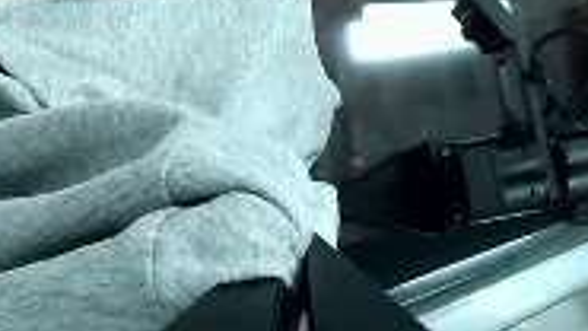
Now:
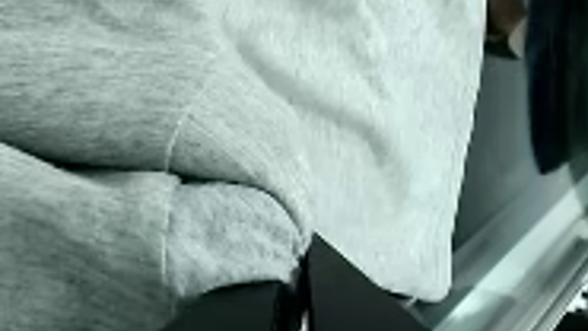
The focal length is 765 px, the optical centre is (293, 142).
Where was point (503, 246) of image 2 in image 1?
[519, 267]
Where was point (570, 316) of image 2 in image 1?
out of view
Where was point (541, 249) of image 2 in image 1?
[575, 284]
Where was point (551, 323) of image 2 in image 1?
out of view
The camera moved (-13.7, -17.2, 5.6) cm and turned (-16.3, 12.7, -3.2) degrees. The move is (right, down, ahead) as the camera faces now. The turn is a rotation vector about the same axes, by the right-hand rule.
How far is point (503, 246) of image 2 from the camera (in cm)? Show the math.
Same point in image 1: (519, 267)
Lens distortion: small
Without the rotation = (519, 267) rotated by (16.3, -12.7, 3.2) degrees = (340, 54)
Disparity in y = 54 − 246 = -192 px
Pixels from centre = 54 − 142 = -88 px
Depth = (focal length × move down − pixels from centre × move ahead) / disparity = (765 × (-17.2) − (-88) × 5.6) / (-192) = (-13158 − (-492.8)) / (-192) = -12665.2 / (-192) = 66.0 cm
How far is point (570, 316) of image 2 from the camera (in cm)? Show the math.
Same point in image 1: out of view, so can't triangulate
Estimated depth ≈ 72.6 cm
